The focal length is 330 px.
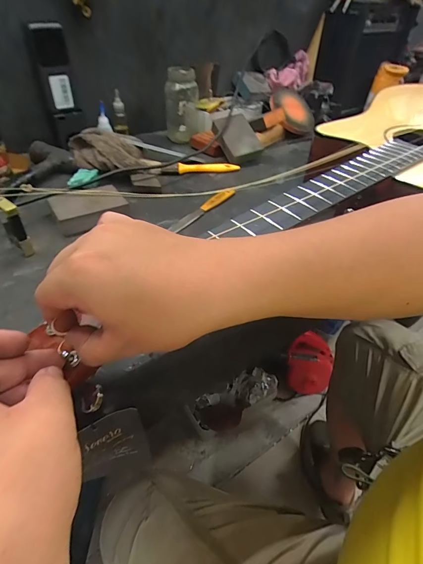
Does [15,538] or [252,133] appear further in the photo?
[252,133]

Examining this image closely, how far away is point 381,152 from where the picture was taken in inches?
17.62

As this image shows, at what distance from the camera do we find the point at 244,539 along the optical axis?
360mm

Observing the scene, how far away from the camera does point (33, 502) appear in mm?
138

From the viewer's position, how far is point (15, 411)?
163 millimetres

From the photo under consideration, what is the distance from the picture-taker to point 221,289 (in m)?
0.20

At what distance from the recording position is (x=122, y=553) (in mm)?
378

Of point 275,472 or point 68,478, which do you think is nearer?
point 68,478

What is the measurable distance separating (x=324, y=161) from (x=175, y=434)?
0.81 meters

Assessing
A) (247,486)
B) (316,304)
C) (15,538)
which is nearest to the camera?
(15,538)

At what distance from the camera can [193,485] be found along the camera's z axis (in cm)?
42.8

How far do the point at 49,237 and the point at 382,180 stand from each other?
43.8 centimetres

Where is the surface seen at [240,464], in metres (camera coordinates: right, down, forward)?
(0.085, 0.523, 0.935)

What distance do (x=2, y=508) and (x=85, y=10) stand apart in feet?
2.33

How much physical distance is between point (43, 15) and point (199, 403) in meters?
0.91

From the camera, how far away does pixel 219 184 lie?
0.59 metres

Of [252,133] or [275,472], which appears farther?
[275,472]

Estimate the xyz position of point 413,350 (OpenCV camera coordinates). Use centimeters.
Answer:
(33.9, 11.5, 54.6)

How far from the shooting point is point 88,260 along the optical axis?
191mm

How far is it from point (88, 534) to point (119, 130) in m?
0.78

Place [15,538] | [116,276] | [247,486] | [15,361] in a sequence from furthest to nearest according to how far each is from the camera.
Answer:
[247,486]
[15,361]
[116,276]
[15,538]

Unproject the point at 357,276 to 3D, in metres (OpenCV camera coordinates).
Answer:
(0.107, -0.004, 0.240)

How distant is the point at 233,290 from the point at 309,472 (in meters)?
0.97
